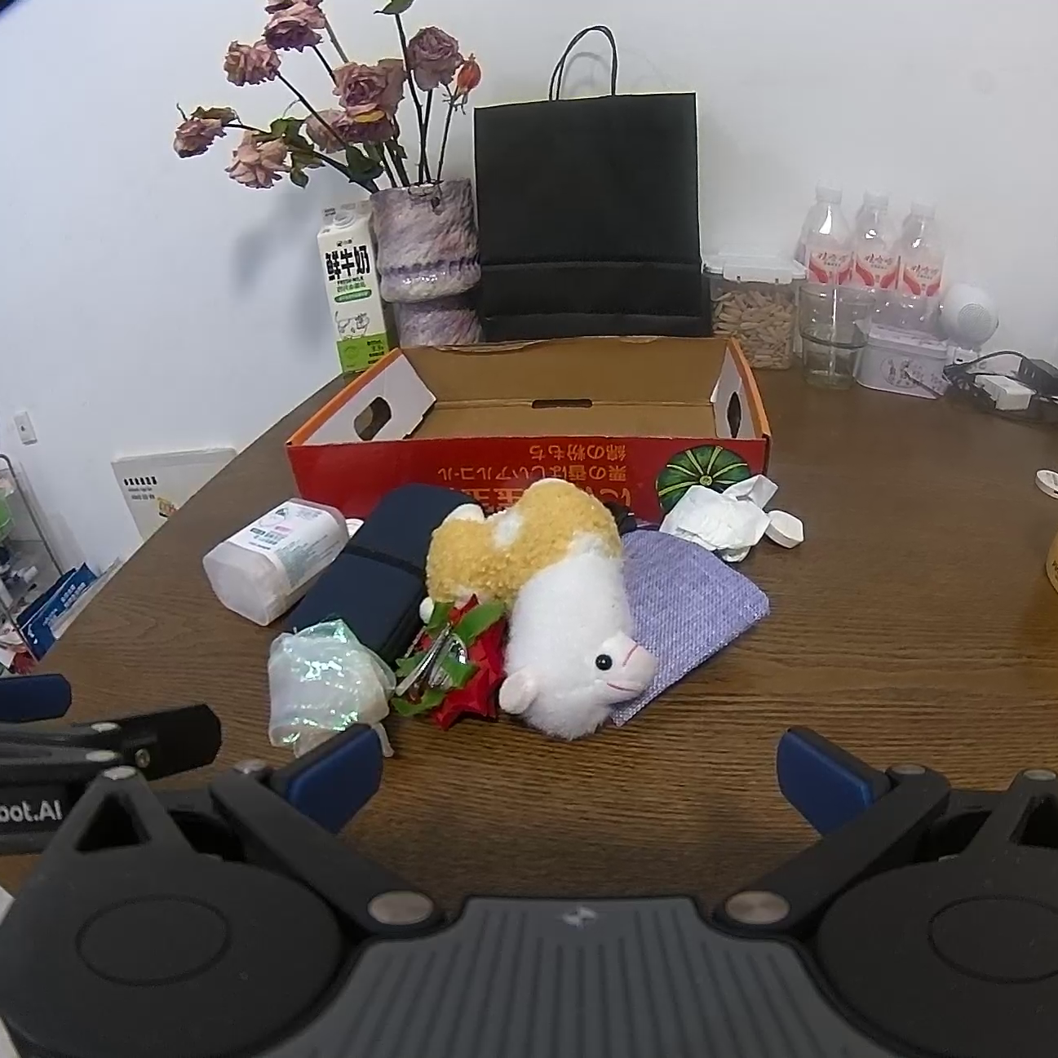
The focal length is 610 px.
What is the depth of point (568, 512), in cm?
27.5
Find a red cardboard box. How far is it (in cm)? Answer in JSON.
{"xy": [591, 411], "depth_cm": 56.3}
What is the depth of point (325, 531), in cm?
36.1
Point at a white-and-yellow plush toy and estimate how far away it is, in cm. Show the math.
Position in the image: (546, 555)
Edge pixels: (500, 512), (575, 737)
Size in pixels = sqrt((575 - 500)**2 + (737 - 512)**2) = 237 px
Physical size ~ 11.1 cm
Depth = focal length * physical size / size in pixels = 610 * 11.1 / 237 = 28.6 cm
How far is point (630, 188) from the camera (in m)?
0.547
